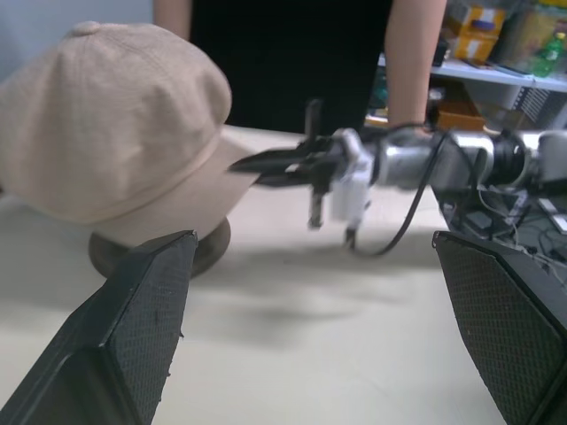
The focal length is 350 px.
Camera-to-point (367, 179) range? Use centimetres. 29.5 cm
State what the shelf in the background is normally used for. It is used for storing and holding items.
Based on this photo, what's the distance between the cap seen at (105, 114) and point (107, 65)? Use centimetres. 3.6 cm
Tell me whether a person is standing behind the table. Yes, partly visible
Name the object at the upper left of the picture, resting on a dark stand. A beige cap
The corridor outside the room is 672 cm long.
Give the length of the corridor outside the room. 672 cm
Could you figure out which of the cap seen at (105, 114) and point (244, 173) is farther away? point (244, 173)
